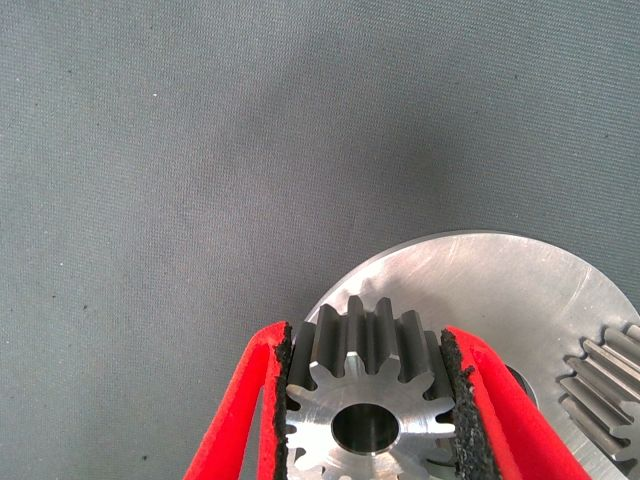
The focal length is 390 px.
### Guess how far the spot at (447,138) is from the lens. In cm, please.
12 cm

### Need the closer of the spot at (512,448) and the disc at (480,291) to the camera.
the spot at (512,448)

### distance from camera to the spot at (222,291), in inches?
5 in

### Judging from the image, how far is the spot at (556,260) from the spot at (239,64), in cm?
12 cm

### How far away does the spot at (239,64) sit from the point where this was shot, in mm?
116 mm

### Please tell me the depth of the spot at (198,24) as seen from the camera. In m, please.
0.11 m

